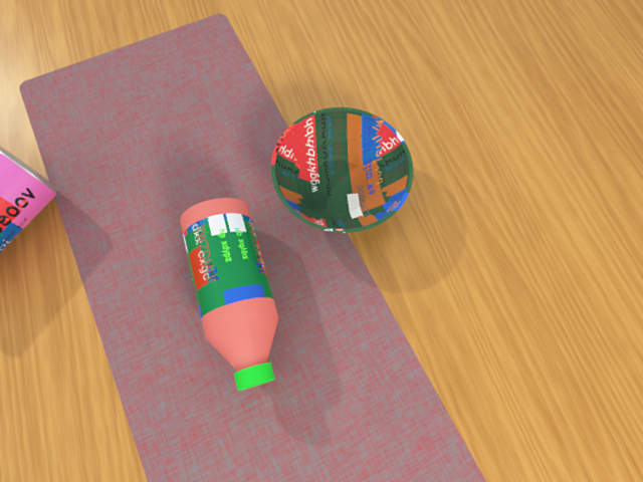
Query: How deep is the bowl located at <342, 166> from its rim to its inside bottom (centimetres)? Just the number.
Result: 4
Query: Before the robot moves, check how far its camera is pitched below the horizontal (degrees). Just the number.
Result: 70
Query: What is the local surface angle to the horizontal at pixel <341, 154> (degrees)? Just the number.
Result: 43
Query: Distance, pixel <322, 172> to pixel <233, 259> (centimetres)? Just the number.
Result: 14
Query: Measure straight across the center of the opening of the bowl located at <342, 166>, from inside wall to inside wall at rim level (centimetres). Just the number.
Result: 12
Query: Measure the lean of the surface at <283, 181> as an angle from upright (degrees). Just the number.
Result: 35
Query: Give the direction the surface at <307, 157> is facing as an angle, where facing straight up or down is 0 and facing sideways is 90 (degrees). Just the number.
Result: 46
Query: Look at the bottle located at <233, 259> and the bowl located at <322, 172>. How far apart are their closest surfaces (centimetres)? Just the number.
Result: 3
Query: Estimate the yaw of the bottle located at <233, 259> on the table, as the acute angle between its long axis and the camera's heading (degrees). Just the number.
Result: 21
